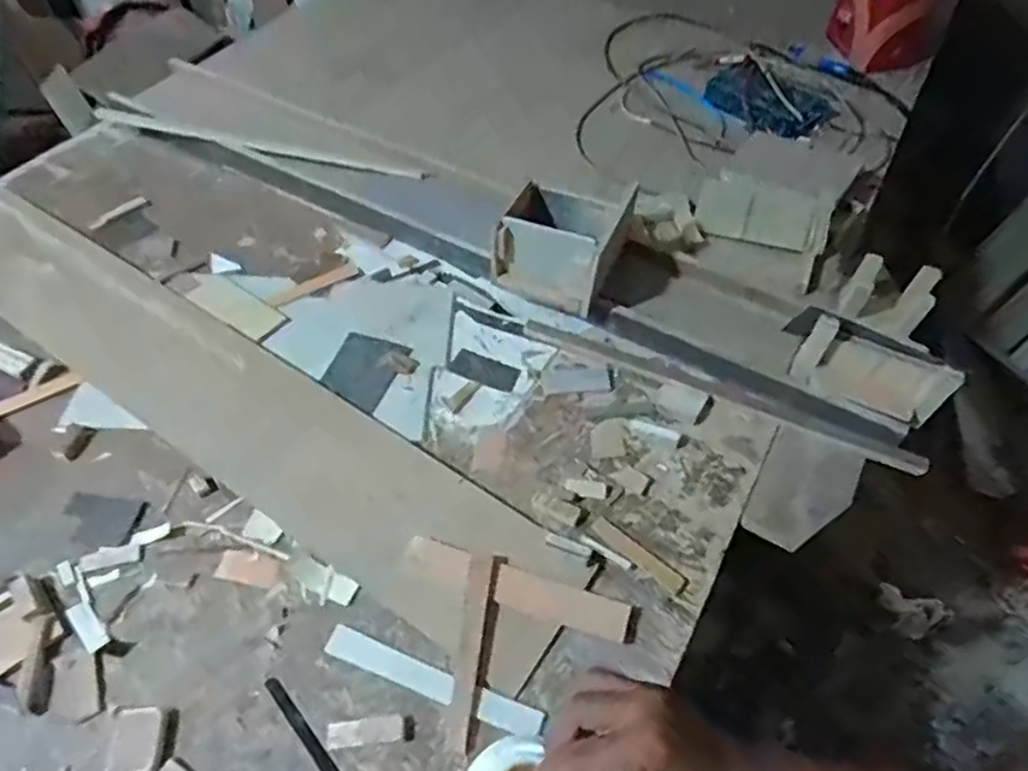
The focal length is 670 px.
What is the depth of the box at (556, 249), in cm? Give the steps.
Opposite edges: (492, 239), (627, 239)
Real span ≈ 17.3 cm
Span in the image = 627 − 492 = 135 px
Depth = focal length × real span / span in the image = 670 × 17.3 / 135 = 85.9 cm
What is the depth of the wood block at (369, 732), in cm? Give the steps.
Opposite edges: (325, 737), (414, 725)
Real span ≈ 8.0 cm
Span in the image = √((414 − 325)² + (737 − 725)²) = 90 px
Depth = focal length × real span / span in the image = 670 × 8.0 / 90 = 59.6 cm
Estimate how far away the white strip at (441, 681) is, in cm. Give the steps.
Opposite edges: (329, 636), (541, 730)
Real span ≈ 21.7 cm
Span in the image = √((541 − 329)² + (730 − 636)²) = 232 px
Depth = focal length × real span / span in the image = 670 × 21.7 / 232 = 62.7 cm
